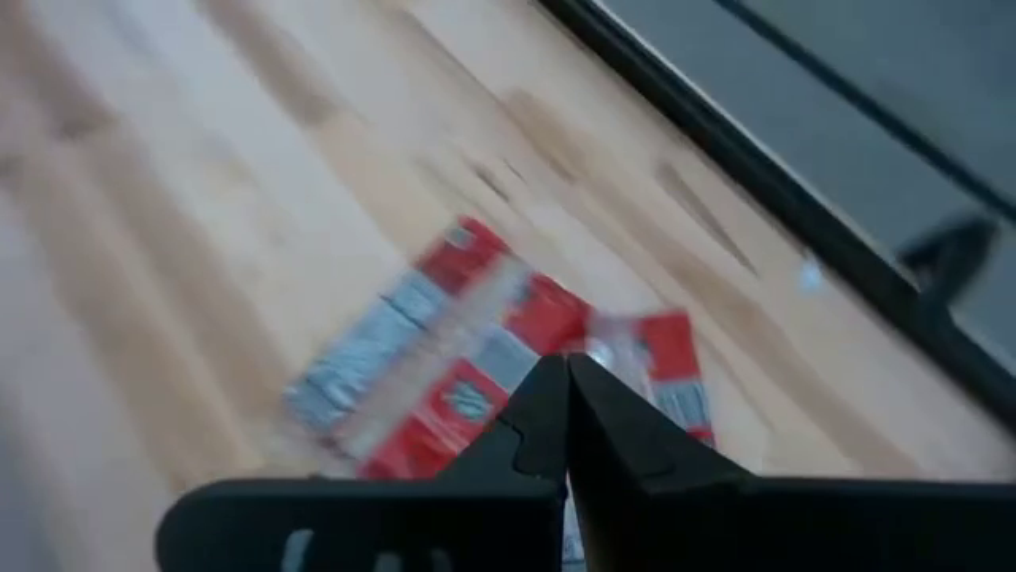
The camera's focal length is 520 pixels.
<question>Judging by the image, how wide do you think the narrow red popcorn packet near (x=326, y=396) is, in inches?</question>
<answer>1.4 in</answer>
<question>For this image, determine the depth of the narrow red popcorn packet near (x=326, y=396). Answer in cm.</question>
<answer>29.9 cm</answer>
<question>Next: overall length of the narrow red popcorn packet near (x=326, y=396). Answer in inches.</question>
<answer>6.5 in</answer>
